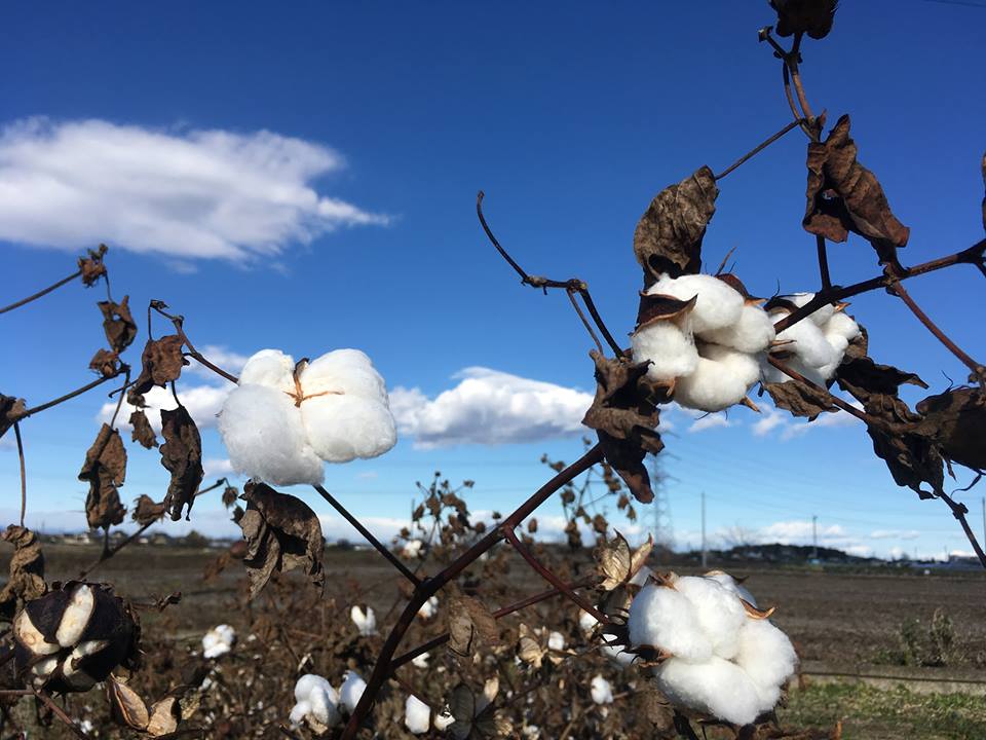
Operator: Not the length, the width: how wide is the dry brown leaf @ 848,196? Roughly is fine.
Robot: 3 cm
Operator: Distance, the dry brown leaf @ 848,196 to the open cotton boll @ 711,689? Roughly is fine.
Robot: 21 cm
